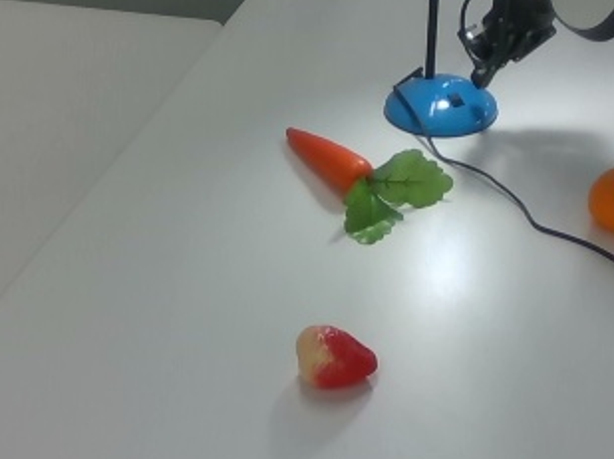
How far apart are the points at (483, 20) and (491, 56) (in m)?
0.06
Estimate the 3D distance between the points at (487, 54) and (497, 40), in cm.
4.4
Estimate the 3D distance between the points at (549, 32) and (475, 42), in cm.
9.8
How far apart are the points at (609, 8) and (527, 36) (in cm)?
25.4
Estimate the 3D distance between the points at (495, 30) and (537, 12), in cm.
5.6
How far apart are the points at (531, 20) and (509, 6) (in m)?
0.03
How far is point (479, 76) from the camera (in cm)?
142.4
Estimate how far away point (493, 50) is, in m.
1.38
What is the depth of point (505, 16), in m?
1.32
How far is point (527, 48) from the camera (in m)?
1.40
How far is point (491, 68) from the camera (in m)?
1.41
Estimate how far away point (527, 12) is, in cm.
130.0
